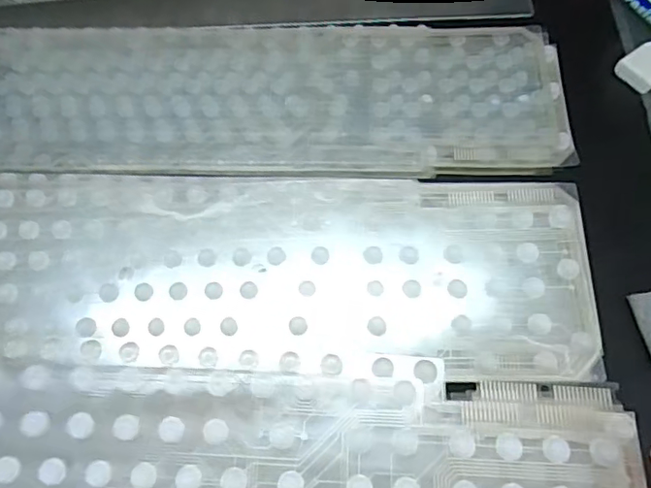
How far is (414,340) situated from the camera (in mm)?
279

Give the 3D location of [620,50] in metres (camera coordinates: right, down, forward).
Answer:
(0.197, -0.130, 0.378)

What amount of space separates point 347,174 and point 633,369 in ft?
0.613

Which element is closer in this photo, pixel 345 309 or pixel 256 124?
pixel 345 309

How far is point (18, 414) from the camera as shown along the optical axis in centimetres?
22.2

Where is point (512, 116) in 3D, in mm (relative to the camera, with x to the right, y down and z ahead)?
(117, -80, 351)

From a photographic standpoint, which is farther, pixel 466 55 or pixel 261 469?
pixel 466 55

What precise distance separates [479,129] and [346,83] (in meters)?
0.090

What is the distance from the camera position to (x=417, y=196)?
30.7 cm

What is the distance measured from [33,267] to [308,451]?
0.607 feet

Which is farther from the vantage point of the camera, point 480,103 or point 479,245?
point 480,103

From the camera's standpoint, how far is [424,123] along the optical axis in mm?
348

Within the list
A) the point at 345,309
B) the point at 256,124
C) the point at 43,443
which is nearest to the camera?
the point at 43,443

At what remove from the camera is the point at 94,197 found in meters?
0.310

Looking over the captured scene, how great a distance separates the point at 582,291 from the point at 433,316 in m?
0.075

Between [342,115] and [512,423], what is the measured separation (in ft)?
0.668

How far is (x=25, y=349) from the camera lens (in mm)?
255

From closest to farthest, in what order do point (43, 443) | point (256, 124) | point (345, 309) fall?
point (43, 443)
point (345, 309)
point (256, 124)

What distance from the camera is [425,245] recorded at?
0.295 metres

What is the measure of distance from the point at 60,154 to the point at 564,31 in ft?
1.143

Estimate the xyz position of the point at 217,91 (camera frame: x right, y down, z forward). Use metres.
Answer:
(-0.073, -0.103, 0.361)

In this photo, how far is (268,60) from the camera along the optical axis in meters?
0.368

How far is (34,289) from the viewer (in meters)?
0.288
